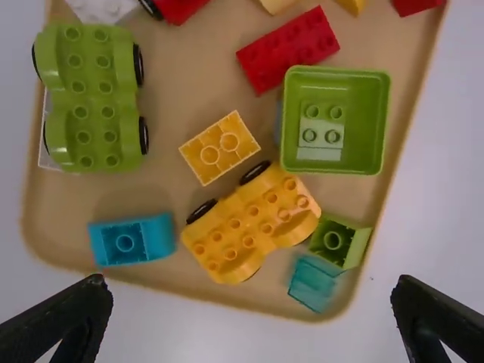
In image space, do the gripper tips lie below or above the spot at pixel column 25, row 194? In the picture, the gripper tips are below the spot at pixel column 25, row 194.
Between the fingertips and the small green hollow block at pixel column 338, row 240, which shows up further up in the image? In the image, the small green hollow block at pixel column 338, row 240 appears further up.
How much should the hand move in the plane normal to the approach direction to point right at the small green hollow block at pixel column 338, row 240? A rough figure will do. Move the gripper 3 in right and 3 in down.
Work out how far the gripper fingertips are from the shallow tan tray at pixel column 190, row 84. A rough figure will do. It's 7 in.
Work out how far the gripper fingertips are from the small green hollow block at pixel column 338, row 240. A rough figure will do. It's 6 in.
